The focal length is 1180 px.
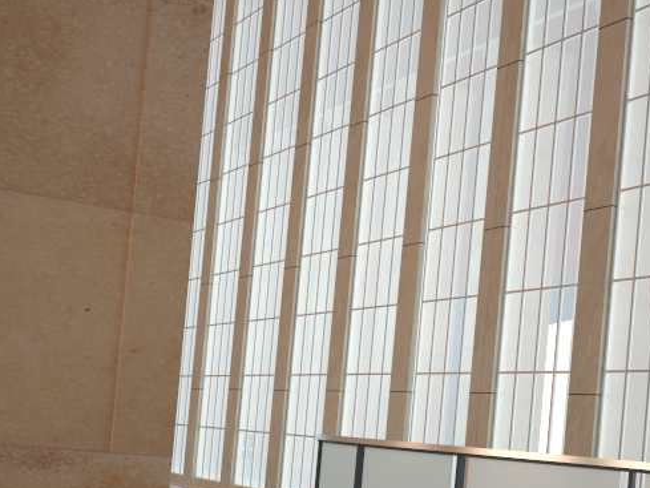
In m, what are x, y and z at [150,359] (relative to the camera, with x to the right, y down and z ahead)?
(-1.50, 1.00, 10.21)

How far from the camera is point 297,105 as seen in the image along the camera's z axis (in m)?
35.4

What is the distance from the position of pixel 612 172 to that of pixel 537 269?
108 inches

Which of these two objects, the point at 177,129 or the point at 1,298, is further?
the point at 177,129

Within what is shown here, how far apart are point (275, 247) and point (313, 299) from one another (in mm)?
3263

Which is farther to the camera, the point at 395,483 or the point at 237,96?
the point at 237,96

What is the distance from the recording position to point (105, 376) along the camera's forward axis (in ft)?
32.9

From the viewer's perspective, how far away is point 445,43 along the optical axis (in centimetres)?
2836

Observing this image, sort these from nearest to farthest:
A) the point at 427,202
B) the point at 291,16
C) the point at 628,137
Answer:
the point at 628,137
the point at 427,202
the point at 291,16

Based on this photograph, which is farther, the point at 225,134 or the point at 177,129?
the point at 225,134

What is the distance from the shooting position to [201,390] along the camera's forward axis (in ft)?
127

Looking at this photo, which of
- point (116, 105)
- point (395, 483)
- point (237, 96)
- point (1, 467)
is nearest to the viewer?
point (1, 467)

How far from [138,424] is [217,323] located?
28.4 metres

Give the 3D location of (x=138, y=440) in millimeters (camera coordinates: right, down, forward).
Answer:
(-1603, 1688, 10071)

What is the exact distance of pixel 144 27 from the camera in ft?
34.6

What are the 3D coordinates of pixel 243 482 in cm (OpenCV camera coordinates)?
(-245, 711, 3485)

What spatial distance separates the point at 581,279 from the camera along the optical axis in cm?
2217

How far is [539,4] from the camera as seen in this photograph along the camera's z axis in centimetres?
2523

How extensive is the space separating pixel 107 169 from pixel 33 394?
6.56ft

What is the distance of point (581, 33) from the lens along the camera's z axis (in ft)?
77.8

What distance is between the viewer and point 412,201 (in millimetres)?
28265

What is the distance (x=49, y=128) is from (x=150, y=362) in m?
2.10

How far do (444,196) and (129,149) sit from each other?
17.5m
